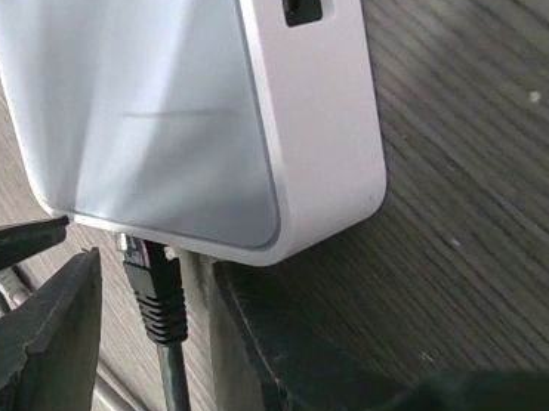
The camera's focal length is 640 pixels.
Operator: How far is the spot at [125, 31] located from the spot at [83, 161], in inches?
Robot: 1.5 in
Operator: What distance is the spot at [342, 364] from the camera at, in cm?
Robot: 8.6 cm
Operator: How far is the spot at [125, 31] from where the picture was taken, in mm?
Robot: 110 mm
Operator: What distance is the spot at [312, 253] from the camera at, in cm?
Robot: 12.8 cm
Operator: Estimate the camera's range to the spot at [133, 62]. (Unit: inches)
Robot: 4.4 in
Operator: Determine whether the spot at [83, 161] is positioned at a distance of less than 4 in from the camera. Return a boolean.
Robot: False
